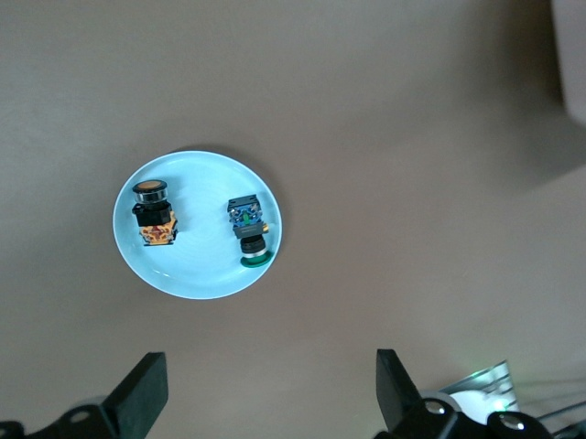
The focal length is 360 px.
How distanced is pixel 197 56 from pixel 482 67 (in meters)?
0.302

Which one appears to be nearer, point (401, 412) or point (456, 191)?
point (401, 412)

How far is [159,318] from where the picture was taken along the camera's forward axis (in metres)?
0.462

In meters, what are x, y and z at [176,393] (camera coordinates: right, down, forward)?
(-0.176, 0.251, 0.519)

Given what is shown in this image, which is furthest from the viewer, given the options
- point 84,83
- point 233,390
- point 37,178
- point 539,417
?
point 539,417

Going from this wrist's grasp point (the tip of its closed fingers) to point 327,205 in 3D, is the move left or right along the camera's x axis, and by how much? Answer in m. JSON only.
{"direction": "right", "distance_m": 0.048}

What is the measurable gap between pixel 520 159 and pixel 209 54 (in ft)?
1.262

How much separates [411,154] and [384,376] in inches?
12.98

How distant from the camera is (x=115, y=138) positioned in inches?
14.31

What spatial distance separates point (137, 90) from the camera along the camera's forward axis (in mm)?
348

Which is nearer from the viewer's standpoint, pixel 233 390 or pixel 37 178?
pixel 37 178

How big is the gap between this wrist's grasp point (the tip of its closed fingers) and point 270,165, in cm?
26.6

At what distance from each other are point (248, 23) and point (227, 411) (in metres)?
0.531

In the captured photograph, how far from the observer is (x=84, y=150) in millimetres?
364

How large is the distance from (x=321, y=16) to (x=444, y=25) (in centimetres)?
12.9

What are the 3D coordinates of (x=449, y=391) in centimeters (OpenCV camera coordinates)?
(26.0, 28.7, 59.8)

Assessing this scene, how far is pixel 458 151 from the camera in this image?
0.421m

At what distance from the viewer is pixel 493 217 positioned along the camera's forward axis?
467 mm

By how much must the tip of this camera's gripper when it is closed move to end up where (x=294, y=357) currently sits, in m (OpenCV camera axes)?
(0.008, 0.135, 0.357)

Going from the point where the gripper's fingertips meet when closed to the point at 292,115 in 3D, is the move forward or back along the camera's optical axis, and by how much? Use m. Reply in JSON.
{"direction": "forward", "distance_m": 0.214}

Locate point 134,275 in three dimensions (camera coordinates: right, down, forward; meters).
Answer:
(-0.197, 0.064, 0.431)

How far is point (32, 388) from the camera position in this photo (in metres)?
0.479

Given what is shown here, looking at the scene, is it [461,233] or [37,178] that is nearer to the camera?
[37,178]

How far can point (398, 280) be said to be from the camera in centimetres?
48.8

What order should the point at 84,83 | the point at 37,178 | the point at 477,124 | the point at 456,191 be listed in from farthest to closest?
the point at 456,191, the point at 477,124, the point at 37,178, the point at 84,83

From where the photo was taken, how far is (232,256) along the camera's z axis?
0.436m

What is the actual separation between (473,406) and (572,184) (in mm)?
391
